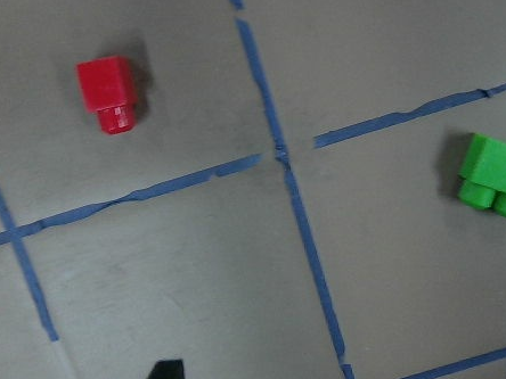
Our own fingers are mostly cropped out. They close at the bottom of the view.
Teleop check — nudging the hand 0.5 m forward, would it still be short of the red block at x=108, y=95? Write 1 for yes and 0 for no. 0
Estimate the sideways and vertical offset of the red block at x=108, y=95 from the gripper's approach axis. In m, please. left: 0.160, up: 0.095
